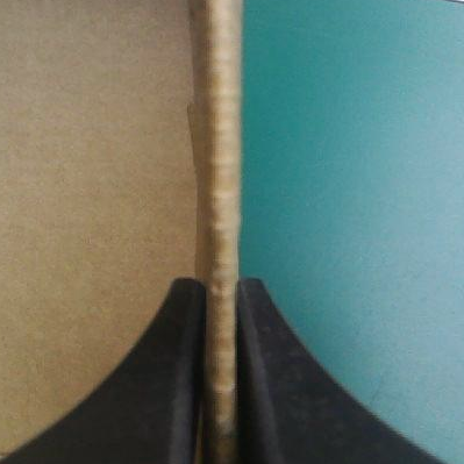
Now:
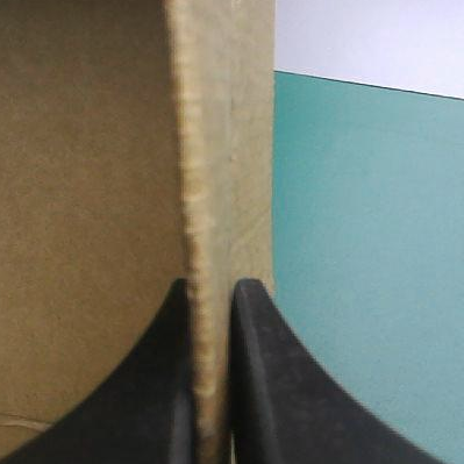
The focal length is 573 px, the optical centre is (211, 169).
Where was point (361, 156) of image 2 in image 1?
out of view
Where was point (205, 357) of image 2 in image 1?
moved
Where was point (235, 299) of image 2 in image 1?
on the gripper
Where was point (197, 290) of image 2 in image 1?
moved
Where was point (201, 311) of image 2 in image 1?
moved
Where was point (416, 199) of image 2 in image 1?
out of view
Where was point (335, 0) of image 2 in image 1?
out of view
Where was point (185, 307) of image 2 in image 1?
on the gripper
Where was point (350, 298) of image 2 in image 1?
out of view
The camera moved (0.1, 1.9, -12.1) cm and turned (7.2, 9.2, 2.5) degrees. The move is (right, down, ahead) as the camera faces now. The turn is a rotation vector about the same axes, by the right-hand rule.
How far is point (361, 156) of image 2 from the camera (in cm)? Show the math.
Match in image 1: out of view, so can't triangulate
Estimated depth ≈ 55.0 cm
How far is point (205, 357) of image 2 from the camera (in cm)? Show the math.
Match in image 1: it moved, so can't triangulate
Estimated depth ≈ 8.6 cm
